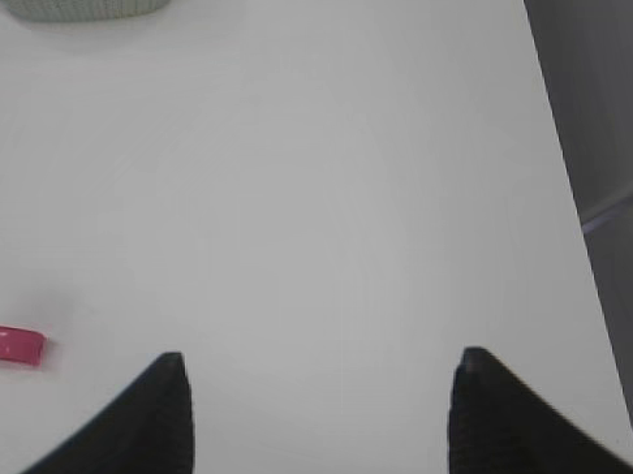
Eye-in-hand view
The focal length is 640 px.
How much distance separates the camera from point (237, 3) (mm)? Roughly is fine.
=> 503 millimetres
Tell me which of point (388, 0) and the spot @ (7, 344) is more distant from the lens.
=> point (388, 0)
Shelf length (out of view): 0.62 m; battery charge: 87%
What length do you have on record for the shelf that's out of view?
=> 0.62 m
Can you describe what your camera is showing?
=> A mostly bare white tabletop is seen from above, with a small pinkish-red object at the left edge, part of a grey-green item at the top left, and two dark, blurry gripper fingers at the bottom.
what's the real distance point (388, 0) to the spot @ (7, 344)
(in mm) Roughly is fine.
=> 384 millimetres
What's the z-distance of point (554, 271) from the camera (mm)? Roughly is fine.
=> 473 millimetres
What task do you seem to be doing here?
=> Possibly tabletop pick-and-place
